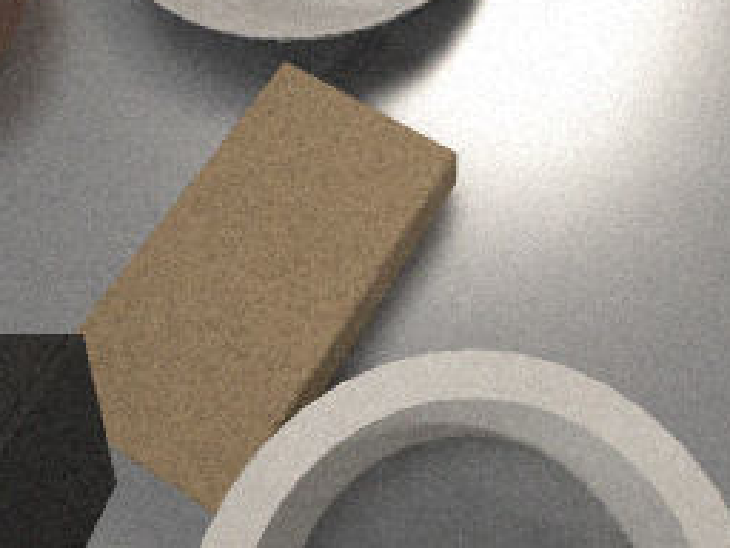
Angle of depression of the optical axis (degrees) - 71°
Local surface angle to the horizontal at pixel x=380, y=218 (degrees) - 0°
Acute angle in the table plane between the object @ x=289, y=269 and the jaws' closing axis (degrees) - 59°
